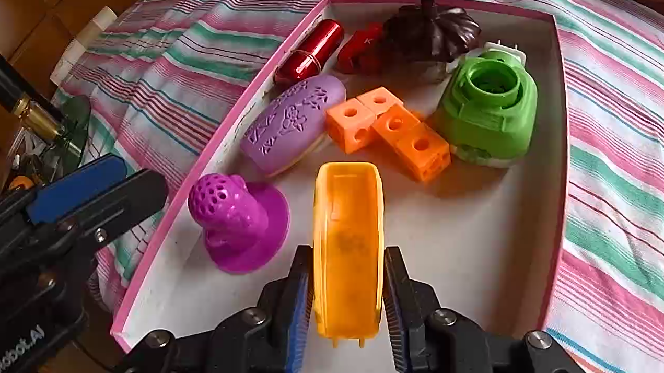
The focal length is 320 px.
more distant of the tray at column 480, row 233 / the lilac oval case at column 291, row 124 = lilac oval case
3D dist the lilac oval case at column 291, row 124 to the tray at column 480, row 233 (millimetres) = 114
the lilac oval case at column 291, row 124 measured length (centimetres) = 6.9
